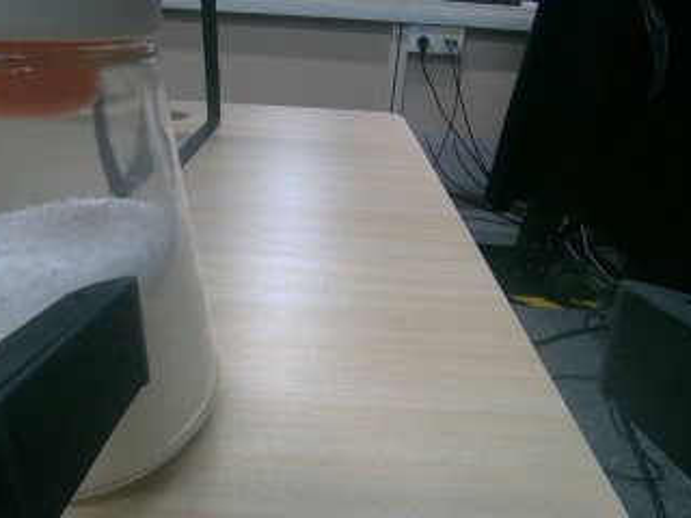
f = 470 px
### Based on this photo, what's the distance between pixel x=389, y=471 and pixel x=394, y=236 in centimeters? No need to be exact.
Approx. 15cm.

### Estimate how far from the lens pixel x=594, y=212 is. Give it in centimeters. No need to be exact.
Approx. 135cm.

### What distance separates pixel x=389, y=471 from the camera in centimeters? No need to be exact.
Approx. 13cm.

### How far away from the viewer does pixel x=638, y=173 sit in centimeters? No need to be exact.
Approx. 118cm.

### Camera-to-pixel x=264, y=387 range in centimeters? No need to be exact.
Approx. 16cm.

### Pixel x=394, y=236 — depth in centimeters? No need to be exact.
Approx. 26cm.

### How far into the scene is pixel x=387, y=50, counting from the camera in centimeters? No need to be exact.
Approx. 145cm.

